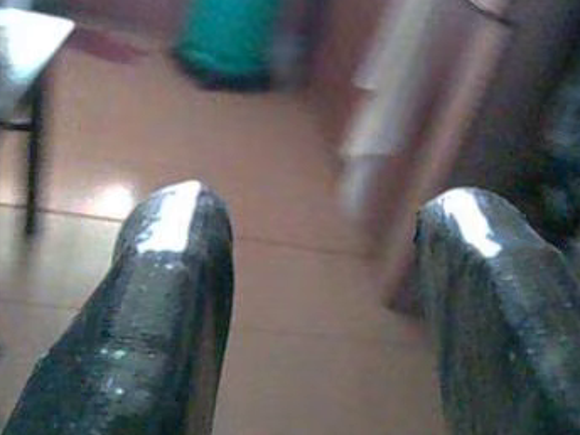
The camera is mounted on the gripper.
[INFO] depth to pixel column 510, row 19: 42 inches
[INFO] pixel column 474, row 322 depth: 3 inches
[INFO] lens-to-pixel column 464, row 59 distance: 47 inches
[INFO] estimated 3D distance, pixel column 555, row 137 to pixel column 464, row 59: 10 inches
